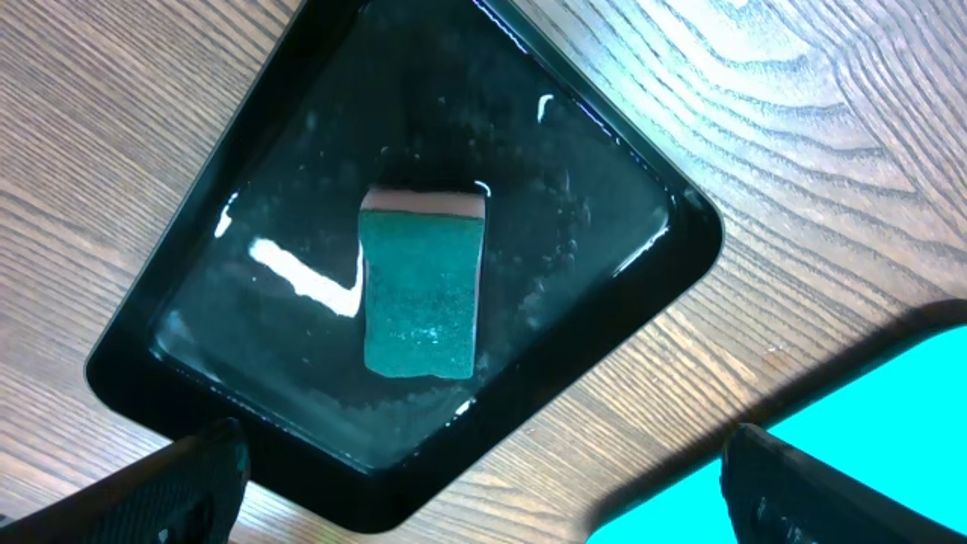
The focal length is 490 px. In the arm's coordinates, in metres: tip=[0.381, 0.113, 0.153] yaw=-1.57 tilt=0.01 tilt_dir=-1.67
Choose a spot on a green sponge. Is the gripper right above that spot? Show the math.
Green sponge: at (420, 227)
Where the gripper would land: (482, 216)
Gap right in the image: about -0.027 m
Gap up in the image: about -0.003 m
Image right, in the arm's axes = (cos(yaw), sin(yaw)) = (cos(-1.57), sin(-1.57)) = (0.001, -1.000)
Image up, in the arm's axes = (-sin(yaw), cos(yaw)) = (1.000, 0.001)
Move = gap right * image right + gap up * image up = -0.027 * (0.001, -1.000) + (-0.003) * (1.000, 0.001) = (-0.003, 0.027) m
New position = tip + move = (0.381, 0.113) + (-0.003, 0.027) = (0.378, 0.140) m
Length of the move = sqrt((-0.003)^2 + 0.027^2) = 0.027 m
Lined up (within 0.02 m)? 0.027 >= 0.02, so no
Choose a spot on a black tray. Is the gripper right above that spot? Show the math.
Black tray: at (417, 95)
Where the gripper would land: (482, 216)
Gap right in the image: about -0.029 m
Gap up in the image: about 0.047 m
Image right, in the arm's axes = (cos(yaw), sin(yaw)) = (cos(-1.57), sin(-1.57)) = (0.001, -1.000)
Image up, in the arm's axes = (-sin(yaw), cos(yaw)) = (1.000, 0.001)
Move = gap right * image right + gap up * image up = -0.029 * (0.001, -1.000) + 0.047 * (1.000, 0.001) = (0.047, 0.029) m
New position = tip + move = (0.381, 0.113) + (0.047, 0.029) = (0.428, 0.142) m
Length of the move = sqrt(0.047^2 + 0.029^2) = 0.055 m
Lined up (within 0.02 m)? 0.055 >= 0.02, so no
